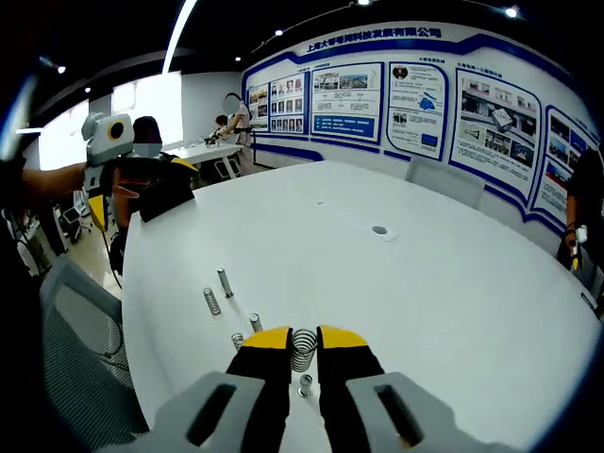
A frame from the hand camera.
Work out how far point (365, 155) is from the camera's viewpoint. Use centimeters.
Around 227 cm.
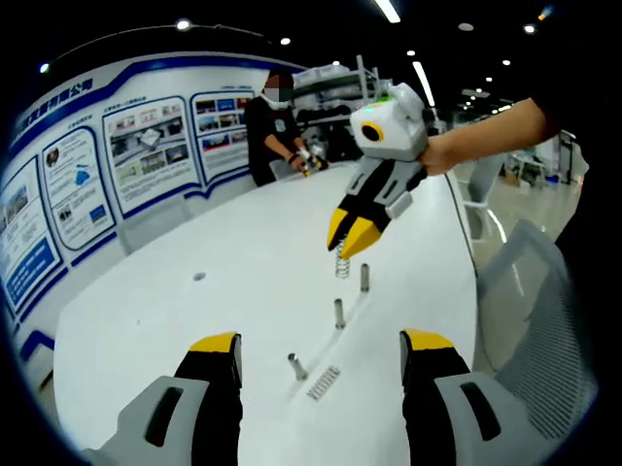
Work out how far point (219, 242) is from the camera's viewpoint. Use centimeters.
Around 64 cm.
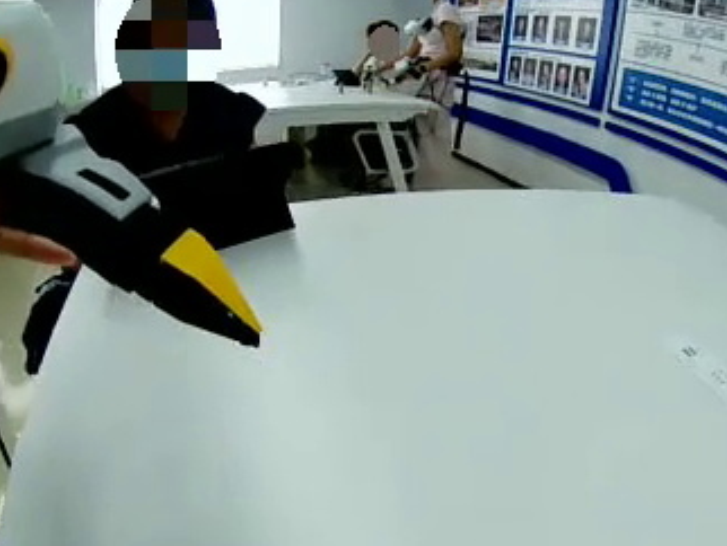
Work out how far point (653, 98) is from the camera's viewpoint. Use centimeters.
Around 214 cm.
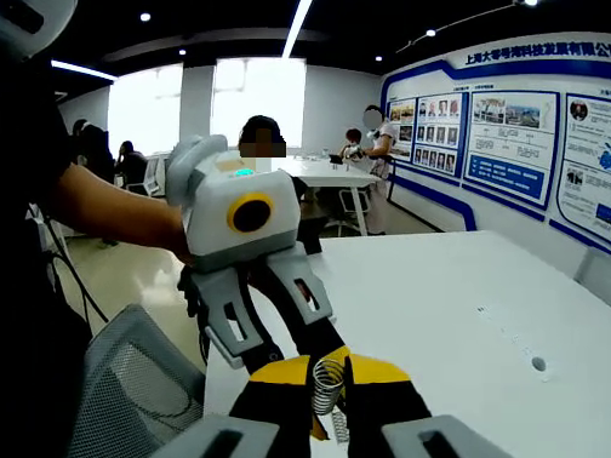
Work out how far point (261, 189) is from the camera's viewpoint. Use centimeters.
Around 14 cm.
